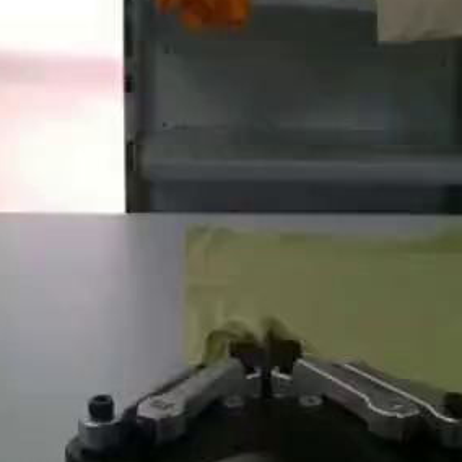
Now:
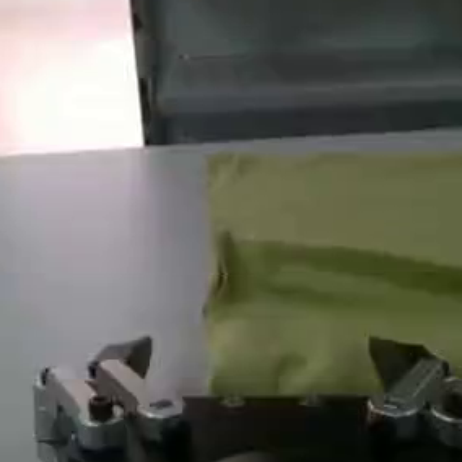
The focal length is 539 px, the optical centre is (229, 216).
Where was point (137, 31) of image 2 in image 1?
[127, 99]
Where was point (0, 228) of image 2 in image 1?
out of view
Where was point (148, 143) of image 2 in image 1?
[130, 209]
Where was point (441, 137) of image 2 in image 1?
[394, 223]
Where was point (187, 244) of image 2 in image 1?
[165, 307]
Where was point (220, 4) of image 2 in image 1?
[206, 79]
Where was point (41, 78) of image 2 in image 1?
[29, 133]
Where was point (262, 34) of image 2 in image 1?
[243, 110]
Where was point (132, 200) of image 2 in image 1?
[117, 264]
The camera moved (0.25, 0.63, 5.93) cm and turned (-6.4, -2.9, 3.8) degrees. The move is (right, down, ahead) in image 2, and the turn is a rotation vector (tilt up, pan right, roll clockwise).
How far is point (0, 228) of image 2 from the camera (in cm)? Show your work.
Match in image 1: out of view, so can't triangulate
Depth ≈ 38.2 cm
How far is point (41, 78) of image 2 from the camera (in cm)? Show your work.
Match in image 1: (29, 133)
Lens distortion: small
Corrected for the turn = (29, 133) rotated by (6.4, 2.9, -3.8) degrees = (48, 85)
Shift in x = 48 - 41 = 7 px, too small to triangulate
Depth ≈ 161.5 cm
